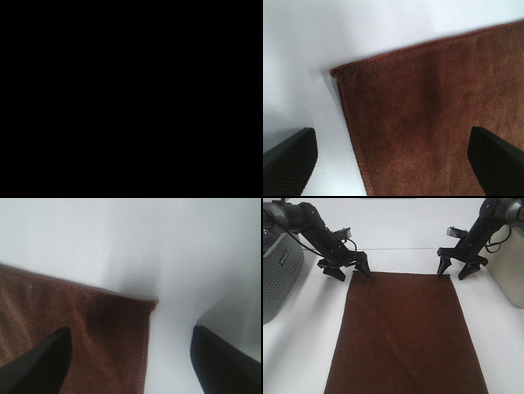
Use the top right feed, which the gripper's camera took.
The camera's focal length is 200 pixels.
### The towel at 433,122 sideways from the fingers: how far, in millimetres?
right by 33

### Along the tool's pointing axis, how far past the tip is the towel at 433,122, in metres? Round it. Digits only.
0.04

